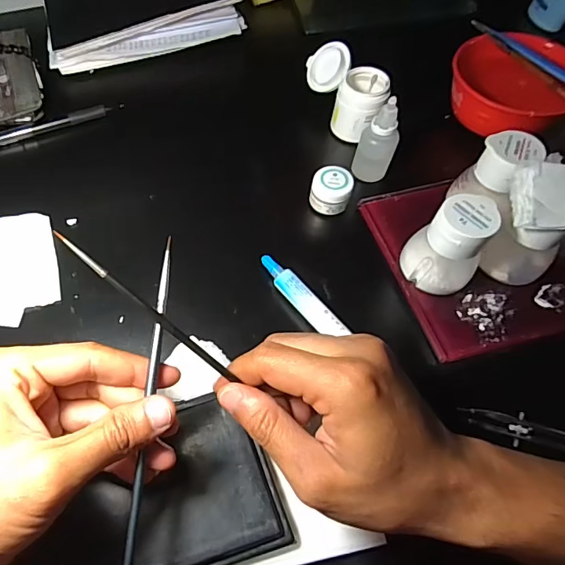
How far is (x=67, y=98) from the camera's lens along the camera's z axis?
46.3 cm

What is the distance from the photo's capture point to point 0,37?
415 millimetres

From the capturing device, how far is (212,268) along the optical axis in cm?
36.0

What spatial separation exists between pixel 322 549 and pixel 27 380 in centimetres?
19.1

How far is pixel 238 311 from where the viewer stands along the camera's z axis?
341 millimetres

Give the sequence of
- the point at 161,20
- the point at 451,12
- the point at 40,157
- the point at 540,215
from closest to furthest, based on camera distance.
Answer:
the point at 540,215 → the point at 40,157 → the point at 161,20 → the point at 451,12

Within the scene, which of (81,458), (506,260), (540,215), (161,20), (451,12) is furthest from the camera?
(451,12)

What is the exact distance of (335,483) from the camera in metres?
0.208

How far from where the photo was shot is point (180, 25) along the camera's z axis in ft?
1.584

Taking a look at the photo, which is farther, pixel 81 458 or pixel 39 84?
pixel 39 84

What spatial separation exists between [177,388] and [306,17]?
1.527ft

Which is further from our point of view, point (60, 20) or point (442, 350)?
point (60, 20)

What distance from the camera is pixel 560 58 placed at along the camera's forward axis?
433 millimetres

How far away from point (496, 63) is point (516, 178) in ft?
0.588

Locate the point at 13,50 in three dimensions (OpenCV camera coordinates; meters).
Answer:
(-0.266, -0.229, 0.411)

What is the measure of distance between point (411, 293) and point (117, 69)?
390mm

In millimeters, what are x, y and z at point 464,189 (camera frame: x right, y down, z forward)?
(136, -72, 379)

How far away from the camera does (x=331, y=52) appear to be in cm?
43.1

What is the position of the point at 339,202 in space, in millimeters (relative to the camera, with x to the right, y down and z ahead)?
(43, -66, 383)

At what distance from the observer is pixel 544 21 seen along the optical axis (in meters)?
0.548

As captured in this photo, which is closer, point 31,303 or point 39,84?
point 31,303

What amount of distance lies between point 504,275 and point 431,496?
20.1 cm

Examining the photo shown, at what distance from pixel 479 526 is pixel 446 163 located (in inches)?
13.70
